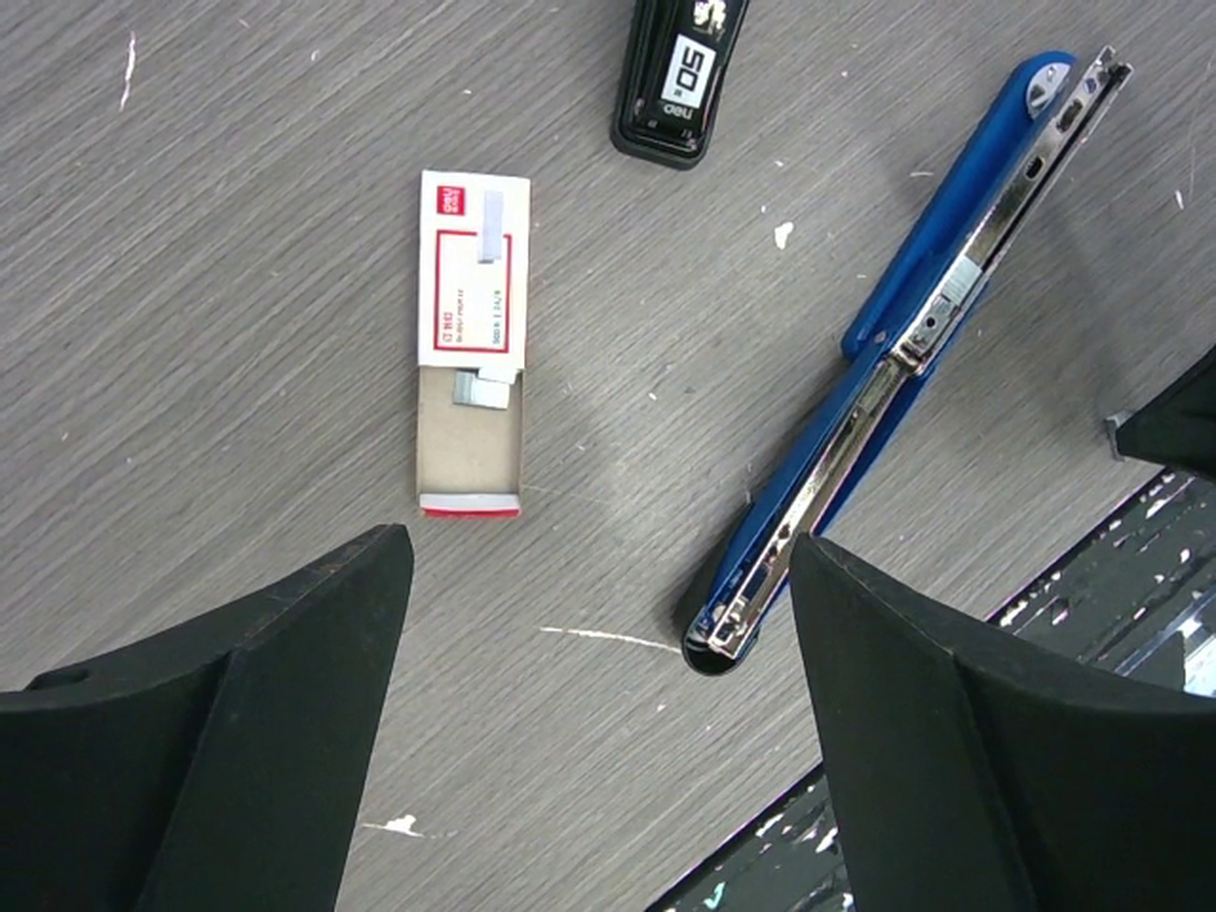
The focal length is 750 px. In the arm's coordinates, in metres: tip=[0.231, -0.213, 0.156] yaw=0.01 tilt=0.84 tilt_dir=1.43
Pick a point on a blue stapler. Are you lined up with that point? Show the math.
Blue stapler: at (1049, 105)
Where the gripper would land if lowered vertically: (539, 481)
Offset right in the image: about 0.198 m
Offset up in the image: about 0.150 m
Image right, in the arm's axes = (cos(yaw), sin(yaw)) = (cos(0.01), sin(0.01)) = (1.000, 0.010)
Image up, in the arm's axes = (-sin(yaw), cos(yaw)) = (-0.010, 1.000)
Move = offset right * image right + offset up * image up = 0.198 * (1.000, 0.010) + 0.150 * (-0.010, 1.000) = (0.197, 0.152) m
New position = tip + move = (0.231, -0.213) + (0.197, 0.152) = (0.428, -0.061) m
Distance to move = sqrt(0.197^2 + 0.152^2) = 0.249 m
Lined up (within 0.02 m)? 0.249 >= 0.02, so no
